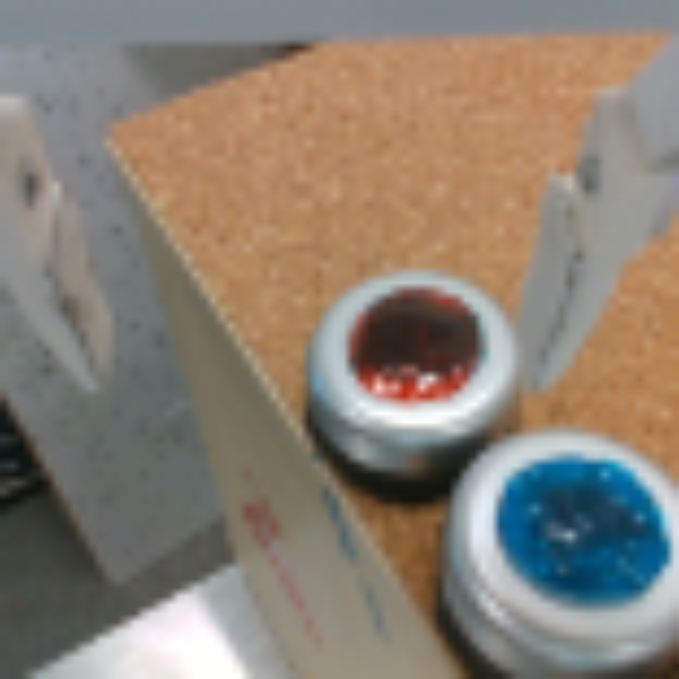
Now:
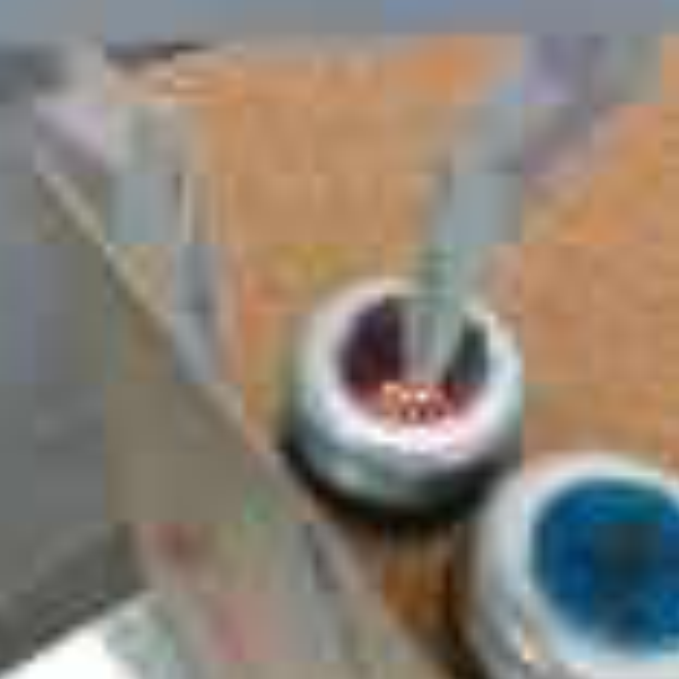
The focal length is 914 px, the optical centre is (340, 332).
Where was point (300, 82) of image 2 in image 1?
[358, 91]
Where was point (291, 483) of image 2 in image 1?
[316, 457]
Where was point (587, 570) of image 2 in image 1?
[543, 534]
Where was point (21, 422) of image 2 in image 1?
[143, 404]
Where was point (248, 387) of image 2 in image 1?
[284, 369]
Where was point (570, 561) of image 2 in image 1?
[529, 526]
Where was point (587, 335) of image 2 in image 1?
[602, 329]
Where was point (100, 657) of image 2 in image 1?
[195, 619]
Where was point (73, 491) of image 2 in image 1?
[190, 471]
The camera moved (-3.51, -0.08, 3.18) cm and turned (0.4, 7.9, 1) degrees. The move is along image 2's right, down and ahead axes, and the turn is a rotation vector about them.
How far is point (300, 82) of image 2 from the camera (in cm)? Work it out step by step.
Match in image 1: (358, 91)
Lens distortion: small
Corrected for the turn = (358, 91) rotated by (-0.4, -7.9, -1) degrees = (227, 97)
Shift in x = 227 - 300 = -73 px
Pixels from centre = 227 - 340 = -113 px
Depth = (focal length * move right - pixels from centre * move ahead) / shift = (914 * (-3.51) - (-113) * 3.18) / (-73) = (-3208.14 - (-359.34)) / (-73) = -2848.8 / (-73) = 39.0 cm
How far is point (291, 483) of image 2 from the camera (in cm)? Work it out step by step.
Match in image 1: (316, 457)
Lens distortion: small
Corrected for the turn = (316, 457) rotated by (-0.4, -7.9, -1) degrees = (191, 467)
Shift in x = 191 - 291 = -100 px
Pixels from centre = 191 - 340 = -149 px
Depth = (focal length * move right - pixels from centre * move ahead) / shift = (914 * (-3.51) - (-149) * 3.18) / (-100) = (-3208.14 - (-473.82)) / (-100) = -2734.32 / (-100) = 27.3 cm
